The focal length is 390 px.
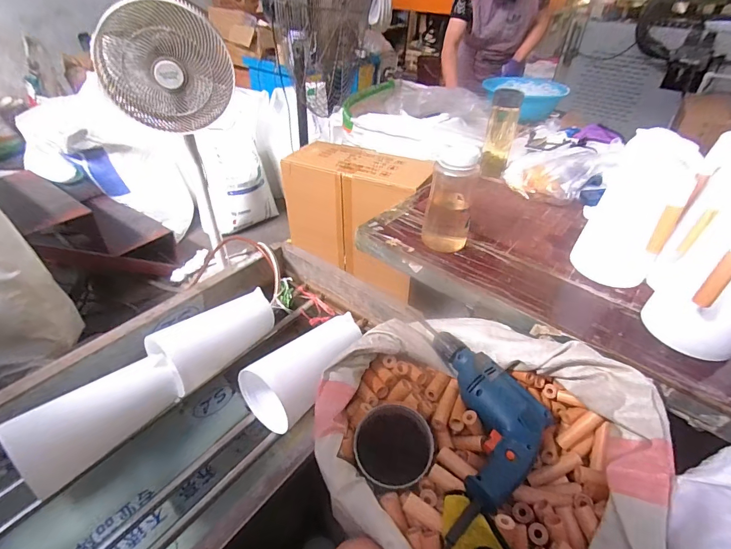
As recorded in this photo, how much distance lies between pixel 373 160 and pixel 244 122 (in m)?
0.986

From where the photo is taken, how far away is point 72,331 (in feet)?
3.588

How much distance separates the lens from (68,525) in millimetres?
672

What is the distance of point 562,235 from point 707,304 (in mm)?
360

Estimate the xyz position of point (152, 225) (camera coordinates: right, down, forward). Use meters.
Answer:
(-0.840, -0.195, 1.534)

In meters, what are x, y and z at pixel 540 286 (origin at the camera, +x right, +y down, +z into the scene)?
(0.317, 0.021, 0.702)

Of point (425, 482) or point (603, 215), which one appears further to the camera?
point (603, 215)

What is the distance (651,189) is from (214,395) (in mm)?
968

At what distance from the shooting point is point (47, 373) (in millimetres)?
650

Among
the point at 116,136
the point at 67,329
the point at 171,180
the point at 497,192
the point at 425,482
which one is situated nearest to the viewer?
the point at 425,482

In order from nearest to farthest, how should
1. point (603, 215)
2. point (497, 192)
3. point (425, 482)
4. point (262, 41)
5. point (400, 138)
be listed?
point (425, 482) < point (603, 215) < point (497, 192) < point (400, 138) < point (262, 41)

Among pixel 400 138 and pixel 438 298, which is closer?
pixel 438 298

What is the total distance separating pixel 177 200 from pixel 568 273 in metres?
1.604

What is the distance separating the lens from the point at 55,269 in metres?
1.420

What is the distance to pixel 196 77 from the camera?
1090 mm

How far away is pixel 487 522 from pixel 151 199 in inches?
66.97

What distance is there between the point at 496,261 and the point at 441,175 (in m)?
0.197

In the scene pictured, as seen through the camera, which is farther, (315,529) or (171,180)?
(171,180)

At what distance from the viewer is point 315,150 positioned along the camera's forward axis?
1.196 m

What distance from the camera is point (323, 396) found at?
0.553 m

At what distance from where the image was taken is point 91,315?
1325 mm

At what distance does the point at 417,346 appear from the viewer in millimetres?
624

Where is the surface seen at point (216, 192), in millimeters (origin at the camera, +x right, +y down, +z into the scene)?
(-619, -339, 1614)
